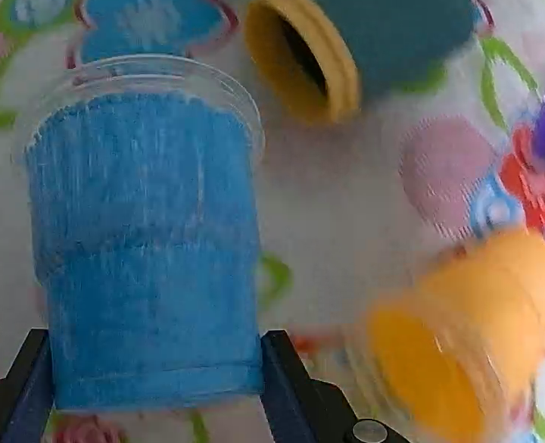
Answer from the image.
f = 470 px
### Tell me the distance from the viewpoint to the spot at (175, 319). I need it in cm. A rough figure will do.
9 cm

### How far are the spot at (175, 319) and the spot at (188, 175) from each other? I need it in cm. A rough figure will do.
3 cm

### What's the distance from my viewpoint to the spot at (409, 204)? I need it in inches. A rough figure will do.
9 in

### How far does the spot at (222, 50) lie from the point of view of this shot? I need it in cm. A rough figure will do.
22 cm

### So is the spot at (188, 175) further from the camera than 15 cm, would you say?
no

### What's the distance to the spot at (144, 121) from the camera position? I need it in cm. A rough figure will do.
10 cm

